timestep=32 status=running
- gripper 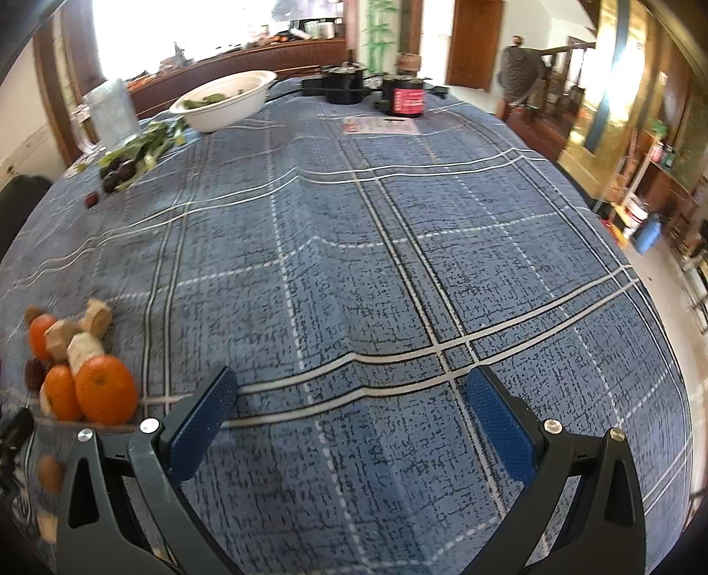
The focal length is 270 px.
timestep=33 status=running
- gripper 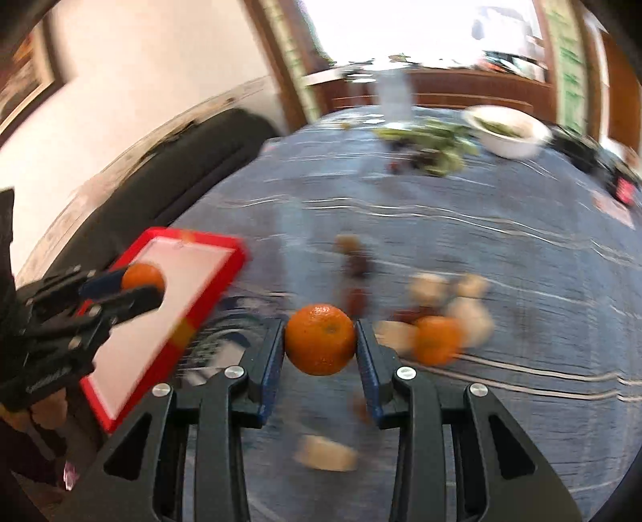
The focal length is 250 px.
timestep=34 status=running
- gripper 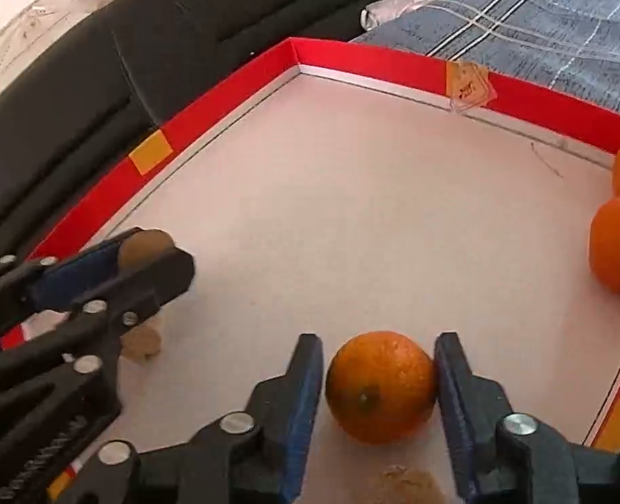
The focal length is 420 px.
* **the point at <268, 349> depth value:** 153 mm
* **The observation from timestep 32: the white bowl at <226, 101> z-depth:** 234 mm
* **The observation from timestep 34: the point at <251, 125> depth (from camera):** 254 mm
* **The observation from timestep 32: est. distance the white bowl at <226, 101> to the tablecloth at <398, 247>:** 272 mm
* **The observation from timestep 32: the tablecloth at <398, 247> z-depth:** 156 mm
